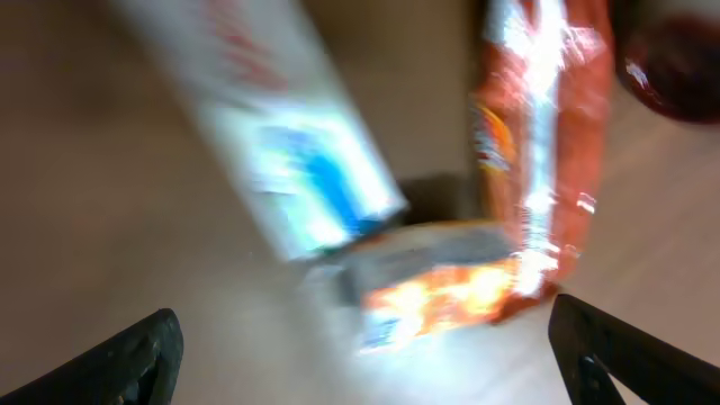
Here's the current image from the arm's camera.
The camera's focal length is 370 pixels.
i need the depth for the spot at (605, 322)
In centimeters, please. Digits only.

7.5

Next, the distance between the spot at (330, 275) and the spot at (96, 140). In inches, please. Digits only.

4.9

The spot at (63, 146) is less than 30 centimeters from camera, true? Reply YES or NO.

YES

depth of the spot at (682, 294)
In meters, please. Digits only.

0.250

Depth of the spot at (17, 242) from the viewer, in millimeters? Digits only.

160

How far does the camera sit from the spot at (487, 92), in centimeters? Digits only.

18.1

